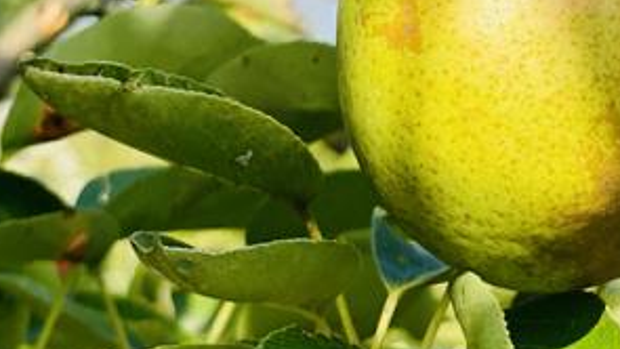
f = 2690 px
Measured from the camera, the green pear seen at (x=579, y=15) is 40 cm away.
From where the picture was taken, the green leaf seen at (x=179, y=122) is about 43 cm away.
